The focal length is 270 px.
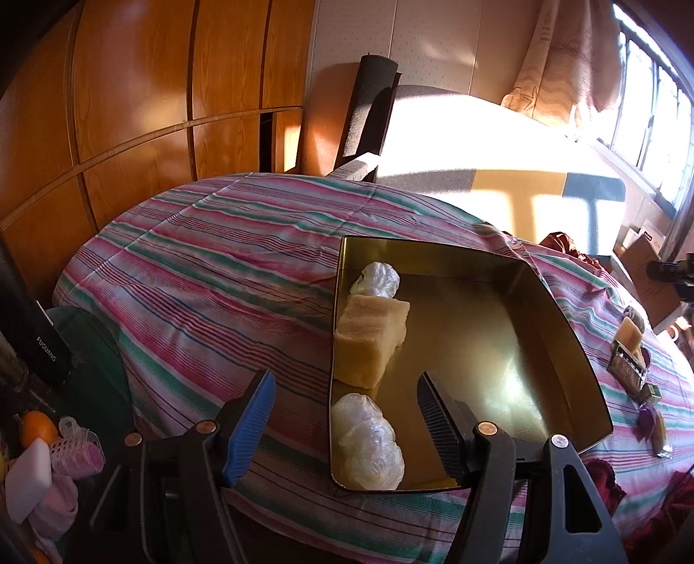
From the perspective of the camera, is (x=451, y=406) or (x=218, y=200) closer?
(x=451, y=406)

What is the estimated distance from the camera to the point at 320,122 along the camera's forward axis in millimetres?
1150

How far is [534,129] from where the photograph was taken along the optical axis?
0.673m

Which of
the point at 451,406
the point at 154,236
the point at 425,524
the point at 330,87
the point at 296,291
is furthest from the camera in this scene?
the point at 330,87

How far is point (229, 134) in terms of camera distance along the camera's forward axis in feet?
2.489

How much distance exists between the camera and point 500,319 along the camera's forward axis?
0.308 m

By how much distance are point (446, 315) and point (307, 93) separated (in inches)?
54.25

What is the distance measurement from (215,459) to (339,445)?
0.116m

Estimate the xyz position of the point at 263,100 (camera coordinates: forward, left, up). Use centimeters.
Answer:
(82.7, 33.4, 83.5)

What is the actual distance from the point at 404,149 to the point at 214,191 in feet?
2.424

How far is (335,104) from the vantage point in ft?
3.468

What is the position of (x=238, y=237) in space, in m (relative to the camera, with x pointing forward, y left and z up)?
(0.392, 0.170, 0.105)

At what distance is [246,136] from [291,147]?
34.3 centimetres

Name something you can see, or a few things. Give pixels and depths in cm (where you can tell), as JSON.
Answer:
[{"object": "wooden wardrobe", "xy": [130, 108]}, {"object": "gold metal tray", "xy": [577, 347]}, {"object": "white bar", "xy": [28, 477]}, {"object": "striped bedspread", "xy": [208, 277], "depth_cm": 31.5}, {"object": "yellow sponge", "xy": [371, 343], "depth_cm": 19.8}]

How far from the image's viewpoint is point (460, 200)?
907mm

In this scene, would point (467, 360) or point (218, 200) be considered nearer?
point (467, 360)

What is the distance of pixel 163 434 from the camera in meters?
0.174

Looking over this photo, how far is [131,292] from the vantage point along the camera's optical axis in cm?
27.3
